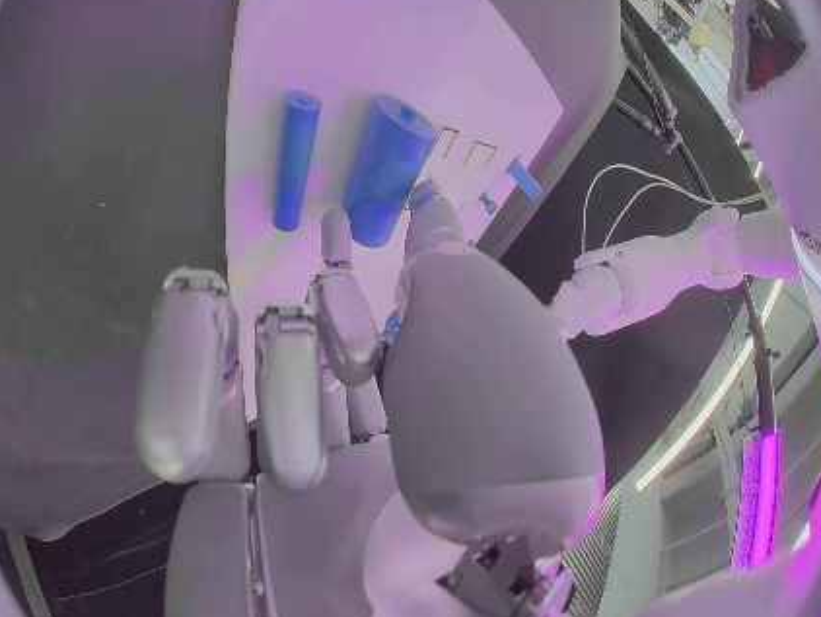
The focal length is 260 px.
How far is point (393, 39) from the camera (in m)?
0.099
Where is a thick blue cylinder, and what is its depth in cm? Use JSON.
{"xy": [395, 145], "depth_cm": 10.9}
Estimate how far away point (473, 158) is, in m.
0.181
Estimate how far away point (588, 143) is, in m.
0.585
